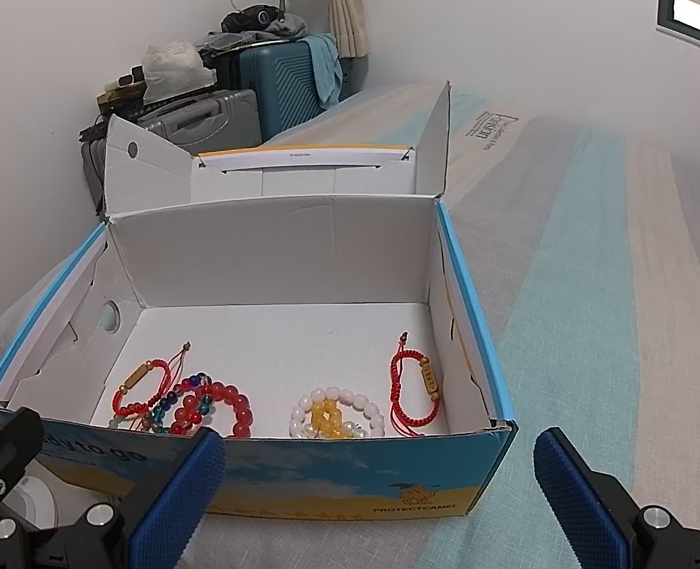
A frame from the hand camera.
Relative to the camera, pixel x=389, y=197 sits at a depth of 34cm.
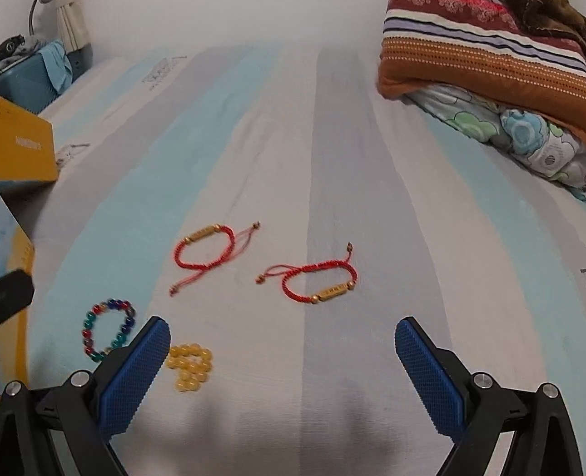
Relative to the camera, pixel x=366, y=259 sits at a depth of 30cm.
